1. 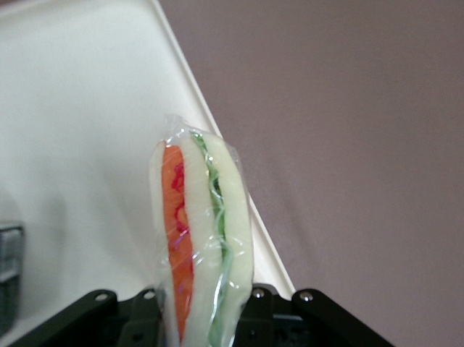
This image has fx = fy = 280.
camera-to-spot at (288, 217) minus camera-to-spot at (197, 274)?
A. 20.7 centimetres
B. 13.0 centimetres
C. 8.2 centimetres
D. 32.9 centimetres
B
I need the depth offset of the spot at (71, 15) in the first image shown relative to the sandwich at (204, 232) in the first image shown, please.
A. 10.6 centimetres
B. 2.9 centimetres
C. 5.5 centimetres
A
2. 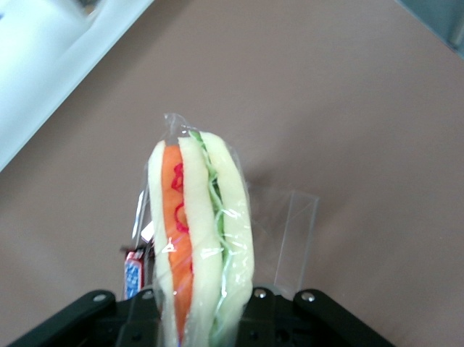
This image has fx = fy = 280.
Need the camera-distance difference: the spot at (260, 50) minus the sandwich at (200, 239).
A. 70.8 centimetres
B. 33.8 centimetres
B
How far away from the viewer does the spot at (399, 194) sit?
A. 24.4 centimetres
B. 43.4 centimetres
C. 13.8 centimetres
B
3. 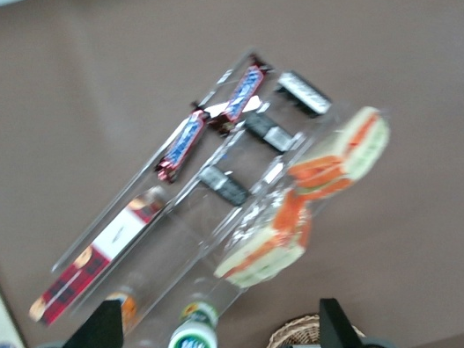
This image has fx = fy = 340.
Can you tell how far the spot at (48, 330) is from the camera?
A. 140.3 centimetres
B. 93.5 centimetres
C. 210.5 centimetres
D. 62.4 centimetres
D
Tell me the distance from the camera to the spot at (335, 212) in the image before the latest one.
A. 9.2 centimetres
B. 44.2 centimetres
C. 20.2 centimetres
B
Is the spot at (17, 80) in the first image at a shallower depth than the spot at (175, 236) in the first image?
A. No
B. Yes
A
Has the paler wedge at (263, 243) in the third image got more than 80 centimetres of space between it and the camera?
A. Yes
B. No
B
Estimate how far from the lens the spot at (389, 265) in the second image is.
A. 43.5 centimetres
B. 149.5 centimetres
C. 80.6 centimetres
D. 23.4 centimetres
A
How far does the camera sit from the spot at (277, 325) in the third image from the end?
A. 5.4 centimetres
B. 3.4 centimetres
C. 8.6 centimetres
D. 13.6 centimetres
C
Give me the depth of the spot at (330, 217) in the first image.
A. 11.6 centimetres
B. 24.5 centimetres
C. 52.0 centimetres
B
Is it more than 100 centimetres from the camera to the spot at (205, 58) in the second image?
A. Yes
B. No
B
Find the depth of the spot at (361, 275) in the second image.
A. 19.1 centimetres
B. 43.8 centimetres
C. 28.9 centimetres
B
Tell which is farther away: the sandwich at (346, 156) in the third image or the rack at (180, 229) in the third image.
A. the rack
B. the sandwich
A
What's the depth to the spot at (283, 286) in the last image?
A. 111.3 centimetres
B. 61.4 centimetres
B
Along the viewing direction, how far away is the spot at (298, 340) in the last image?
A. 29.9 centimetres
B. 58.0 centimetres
B
